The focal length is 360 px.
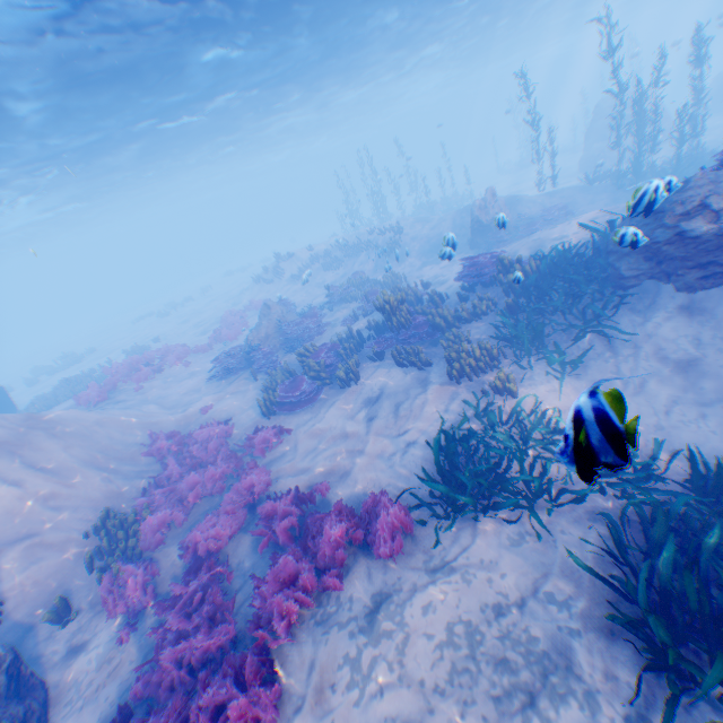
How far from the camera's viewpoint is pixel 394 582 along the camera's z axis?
18.0 feet

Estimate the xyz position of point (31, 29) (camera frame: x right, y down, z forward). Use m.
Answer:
(-10.10, -10.13, 11.05)

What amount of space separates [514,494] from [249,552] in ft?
17.5

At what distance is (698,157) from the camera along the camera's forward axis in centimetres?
1825

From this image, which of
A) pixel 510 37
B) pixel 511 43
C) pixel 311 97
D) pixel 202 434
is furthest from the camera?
pixel 511 43

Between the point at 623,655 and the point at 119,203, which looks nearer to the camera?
the point at 623,655

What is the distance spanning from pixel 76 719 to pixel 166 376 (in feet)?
44.3

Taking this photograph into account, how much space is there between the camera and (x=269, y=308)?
18047 millimetres

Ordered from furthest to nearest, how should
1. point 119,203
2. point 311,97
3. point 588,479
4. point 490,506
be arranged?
point 119,203 → point 311,97 → point 490,506 → point 588,479

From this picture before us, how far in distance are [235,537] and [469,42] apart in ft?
145

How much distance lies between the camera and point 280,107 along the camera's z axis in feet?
101

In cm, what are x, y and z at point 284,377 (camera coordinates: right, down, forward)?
(-290, 61, 1353)

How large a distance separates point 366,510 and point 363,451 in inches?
90.0

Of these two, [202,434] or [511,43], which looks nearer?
[202,434]

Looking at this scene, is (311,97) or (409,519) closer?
(409,519)

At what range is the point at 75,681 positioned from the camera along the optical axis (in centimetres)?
629

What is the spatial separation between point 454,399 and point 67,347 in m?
50.4

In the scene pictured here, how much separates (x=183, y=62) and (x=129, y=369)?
1462 centimetres

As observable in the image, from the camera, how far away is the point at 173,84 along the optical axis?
18.4 m

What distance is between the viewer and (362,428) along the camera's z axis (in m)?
9.77

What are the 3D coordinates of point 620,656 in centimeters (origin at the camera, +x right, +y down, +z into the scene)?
(286, 326, 398)

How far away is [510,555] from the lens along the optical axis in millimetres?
5449

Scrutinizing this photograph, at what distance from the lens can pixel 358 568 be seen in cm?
595
